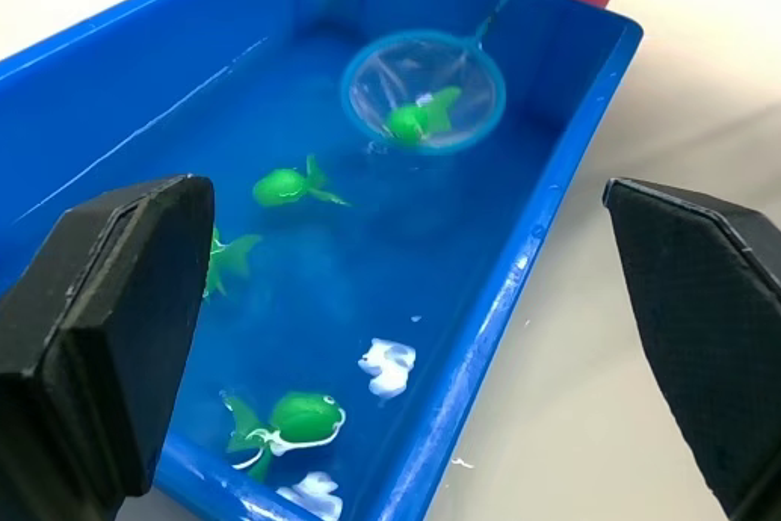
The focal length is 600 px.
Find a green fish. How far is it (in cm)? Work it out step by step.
Pixel: (307, 420)
Edges: (229, 440), (338, 432)
Span in the image = √((338 - 229)² + (440 - 432)²) = 109 px
True span ≈ 3.5 cm
Distance from the camera = focal length · true span / span in the image = 600 · 3.5 / 109 = 19.3 cm
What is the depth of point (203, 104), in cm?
30.3
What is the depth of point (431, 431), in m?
0.14
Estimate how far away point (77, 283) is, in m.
0.06
